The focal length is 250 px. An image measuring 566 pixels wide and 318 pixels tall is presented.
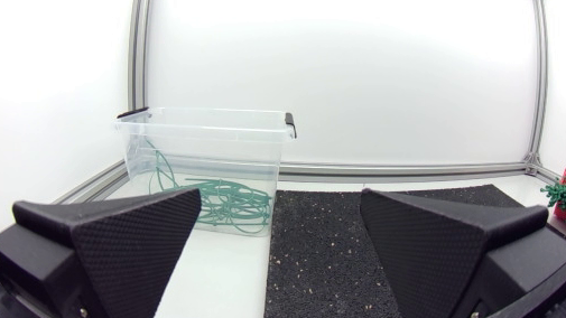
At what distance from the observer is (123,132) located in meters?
0.33

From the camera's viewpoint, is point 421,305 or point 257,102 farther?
point 257,102

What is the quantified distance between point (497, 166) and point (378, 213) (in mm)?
859

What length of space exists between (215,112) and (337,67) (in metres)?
0.31

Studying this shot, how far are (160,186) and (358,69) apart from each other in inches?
19.98

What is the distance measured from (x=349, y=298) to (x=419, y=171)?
1.576 feet

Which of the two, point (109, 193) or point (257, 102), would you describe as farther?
point (257, 102)

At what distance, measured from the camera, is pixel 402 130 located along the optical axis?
0.63 meters

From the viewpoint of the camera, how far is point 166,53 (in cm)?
56.7

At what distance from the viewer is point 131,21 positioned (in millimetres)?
487

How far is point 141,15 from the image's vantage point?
0.49 m

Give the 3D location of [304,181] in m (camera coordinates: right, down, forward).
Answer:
(0.051, 0.056, 0.613)

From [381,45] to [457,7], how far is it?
0.30m

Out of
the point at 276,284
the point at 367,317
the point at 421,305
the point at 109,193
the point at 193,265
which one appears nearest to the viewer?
the point at 421,305

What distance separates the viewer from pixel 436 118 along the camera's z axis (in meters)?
0.62

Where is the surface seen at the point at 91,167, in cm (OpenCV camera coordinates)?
(-40.5, 3.2, 42.9)

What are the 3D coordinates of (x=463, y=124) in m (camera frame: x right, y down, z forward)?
(0.543, -0.085, 0.621)

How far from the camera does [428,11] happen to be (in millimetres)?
521

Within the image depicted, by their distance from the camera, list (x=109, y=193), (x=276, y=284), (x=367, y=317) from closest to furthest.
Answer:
(x=367, y=317), (x=276, y=284), (x=109, y=193)

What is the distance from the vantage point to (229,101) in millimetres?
607

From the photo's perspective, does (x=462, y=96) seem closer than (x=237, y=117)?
No

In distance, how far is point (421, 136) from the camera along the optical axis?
632 mm

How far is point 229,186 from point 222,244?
0.09 m
